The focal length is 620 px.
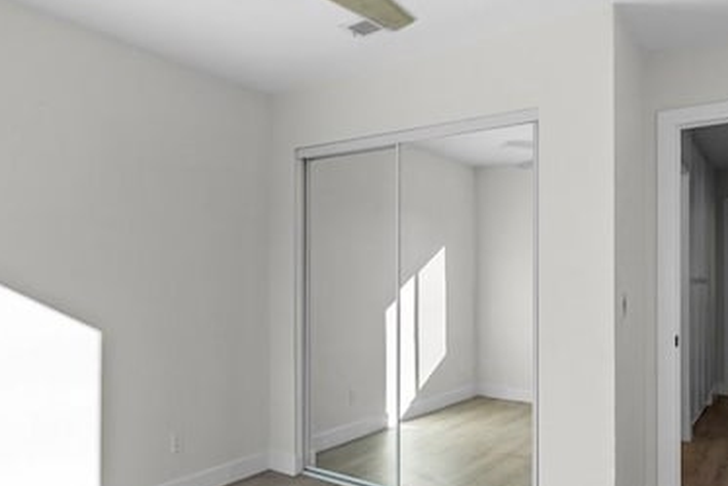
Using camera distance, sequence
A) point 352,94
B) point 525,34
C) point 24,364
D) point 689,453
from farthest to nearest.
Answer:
point 689,453 → point 352,94 → point 525,34 → point 24,364

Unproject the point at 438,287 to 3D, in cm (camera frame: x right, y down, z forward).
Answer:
(42, 27, 368)

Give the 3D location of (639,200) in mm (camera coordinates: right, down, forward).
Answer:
(1462, -221, 3564)

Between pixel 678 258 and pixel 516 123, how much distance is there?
1244 mm

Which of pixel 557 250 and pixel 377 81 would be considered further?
pixel 377 81

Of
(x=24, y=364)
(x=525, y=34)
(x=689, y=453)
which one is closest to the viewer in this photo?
(x=24, y=364)

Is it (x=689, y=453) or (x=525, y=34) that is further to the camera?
(x=689, y=453)

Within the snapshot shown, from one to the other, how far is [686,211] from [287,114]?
333 centimetres

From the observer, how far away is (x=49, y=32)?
9.62 feet

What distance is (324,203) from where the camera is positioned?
13.5ft

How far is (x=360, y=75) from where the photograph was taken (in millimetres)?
3935

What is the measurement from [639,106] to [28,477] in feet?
12.1

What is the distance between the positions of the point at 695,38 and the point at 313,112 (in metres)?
2.16

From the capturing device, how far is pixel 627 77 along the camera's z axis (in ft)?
11.0

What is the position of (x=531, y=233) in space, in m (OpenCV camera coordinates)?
(0.86, -0.04, 3.39)

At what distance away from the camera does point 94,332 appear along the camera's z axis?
3.05m

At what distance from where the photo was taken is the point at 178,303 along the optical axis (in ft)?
11.6

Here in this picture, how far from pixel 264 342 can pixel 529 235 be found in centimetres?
188

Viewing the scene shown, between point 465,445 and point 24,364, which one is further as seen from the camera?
point 465,445

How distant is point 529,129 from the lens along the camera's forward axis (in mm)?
3366

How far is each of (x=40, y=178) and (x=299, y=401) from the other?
2178 millimetres

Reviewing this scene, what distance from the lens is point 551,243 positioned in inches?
127

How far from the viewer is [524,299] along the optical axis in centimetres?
341
